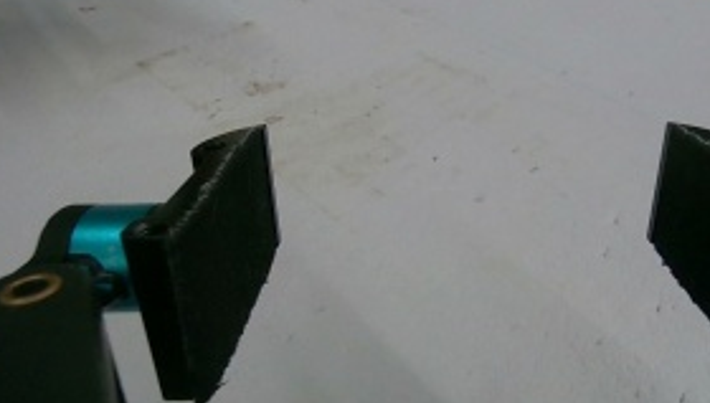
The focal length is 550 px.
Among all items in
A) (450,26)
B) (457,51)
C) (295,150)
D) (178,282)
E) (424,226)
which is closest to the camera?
(178,282)

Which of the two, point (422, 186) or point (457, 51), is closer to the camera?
point (422, 186)

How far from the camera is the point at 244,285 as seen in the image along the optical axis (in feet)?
0.325

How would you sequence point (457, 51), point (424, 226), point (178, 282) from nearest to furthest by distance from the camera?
1. point (178, 282)
2. point (424, 226)
3. point (457, 51)

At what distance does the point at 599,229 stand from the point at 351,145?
0.378 ft

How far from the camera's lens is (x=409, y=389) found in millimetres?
170

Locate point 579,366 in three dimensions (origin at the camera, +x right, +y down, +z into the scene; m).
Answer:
(0.072, 0.053, 0.169)

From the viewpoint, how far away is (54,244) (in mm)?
86

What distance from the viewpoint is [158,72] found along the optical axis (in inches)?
12.31

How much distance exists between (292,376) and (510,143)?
144 millimetres

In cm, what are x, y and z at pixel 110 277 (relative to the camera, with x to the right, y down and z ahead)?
(-3.4, 1.1, 8.2)

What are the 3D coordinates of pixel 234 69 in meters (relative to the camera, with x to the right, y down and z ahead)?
(-0.065, -0.073, 0.312)

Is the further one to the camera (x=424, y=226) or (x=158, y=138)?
(x=158, y=138)

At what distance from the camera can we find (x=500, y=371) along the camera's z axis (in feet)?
0.561

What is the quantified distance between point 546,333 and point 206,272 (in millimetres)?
132

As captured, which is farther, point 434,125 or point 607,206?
point 434,125

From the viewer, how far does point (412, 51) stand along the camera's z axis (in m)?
0.318

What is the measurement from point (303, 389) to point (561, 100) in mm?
194

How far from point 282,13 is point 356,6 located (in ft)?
0.157

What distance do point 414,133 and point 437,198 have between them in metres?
0.046

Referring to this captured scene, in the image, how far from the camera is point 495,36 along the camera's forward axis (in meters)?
0.327

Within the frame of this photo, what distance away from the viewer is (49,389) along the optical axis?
0.056 metres

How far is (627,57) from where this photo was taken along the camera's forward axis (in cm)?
30.2
